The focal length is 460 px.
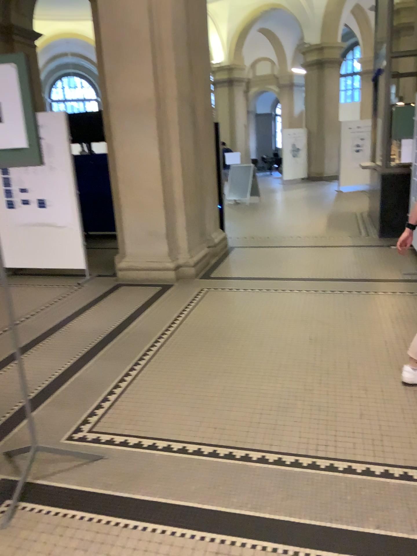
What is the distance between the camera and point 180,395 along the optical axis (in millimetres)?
2783

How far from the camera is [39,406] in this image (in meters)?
2.73

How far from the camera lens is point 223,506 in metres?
1.90

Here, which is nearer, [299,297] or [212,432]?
[212,432]

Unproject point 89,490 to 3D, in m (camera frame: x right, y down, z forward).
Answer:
(-0.52, 0.96, 2.04)

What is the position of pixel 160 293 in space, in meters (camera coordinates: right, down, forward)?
(-0.48, 0.22, 4.74)

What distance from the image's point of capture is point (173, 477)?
82.2 inches

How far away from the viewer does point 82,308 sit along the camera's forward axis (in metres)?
4.39

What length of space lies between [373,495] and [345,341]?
157 centimetres

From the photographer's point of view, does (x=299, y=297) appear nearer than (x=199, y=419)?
No

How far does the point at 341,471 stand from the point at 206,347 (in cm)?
151

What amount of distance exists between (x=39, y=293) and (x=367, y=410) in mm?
3667

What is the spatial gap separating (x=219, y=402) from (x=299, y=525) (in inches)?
38.4

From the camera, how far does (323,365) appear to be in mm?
3059

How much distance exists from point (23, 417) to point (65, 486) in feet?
2.25

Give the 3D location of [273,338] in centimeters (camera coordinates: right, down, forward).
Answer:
(50, 51, 350)

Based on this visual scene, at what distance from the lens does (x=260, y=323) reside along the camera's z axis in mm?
3803

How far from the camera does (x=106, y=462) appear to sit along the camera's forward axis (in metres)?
2.22

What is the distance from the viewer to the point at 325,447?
223 centimetres

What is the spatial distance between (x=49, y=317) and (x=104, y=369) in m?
1.30
